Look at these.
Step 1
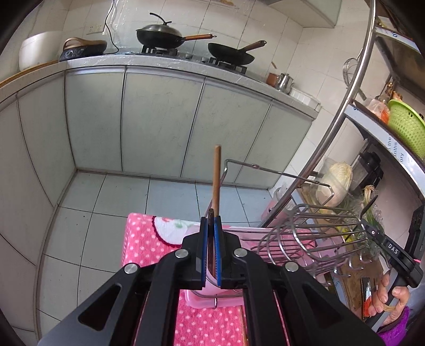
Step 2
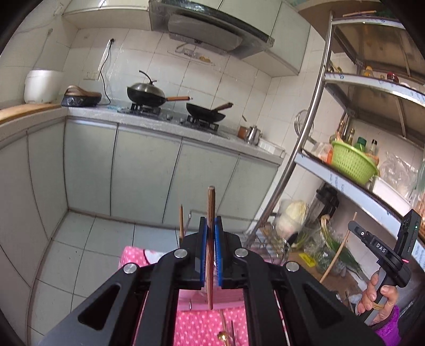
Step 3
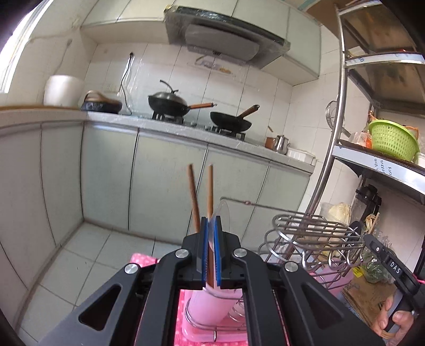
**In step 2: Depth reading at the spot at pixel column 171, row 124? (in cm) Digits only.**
87

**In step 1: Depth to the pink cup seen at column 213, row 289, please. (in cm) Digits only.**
18

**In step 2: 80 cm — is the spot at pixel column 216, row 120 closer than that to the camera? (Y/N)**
N

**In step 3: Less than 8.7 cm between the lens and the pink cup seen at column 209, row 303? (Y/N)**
N

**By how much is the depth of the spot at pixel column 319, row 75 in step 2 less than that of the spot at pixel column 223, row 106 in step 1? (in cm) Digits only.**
32

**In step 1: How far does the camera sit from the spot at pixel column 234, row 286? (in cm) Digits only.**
7

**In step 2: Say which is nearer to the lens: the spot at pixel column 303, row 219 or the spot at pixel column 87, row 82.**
spot at pixel column 303, row 219

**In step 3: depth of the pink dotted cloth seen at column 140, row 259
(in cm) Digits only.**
31

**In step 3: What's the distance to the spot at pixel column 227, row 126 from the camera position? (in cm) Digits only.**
109

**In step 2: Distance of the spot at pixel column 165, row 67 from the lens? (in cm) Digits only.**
113

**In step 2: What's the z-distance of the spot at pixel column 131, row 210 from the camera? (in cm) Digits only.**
105

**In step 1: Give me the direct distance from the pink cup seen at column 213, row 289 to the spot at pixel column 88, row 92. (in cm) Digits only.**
95

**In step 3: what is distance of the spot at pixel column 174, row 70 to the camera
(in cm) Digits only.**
118

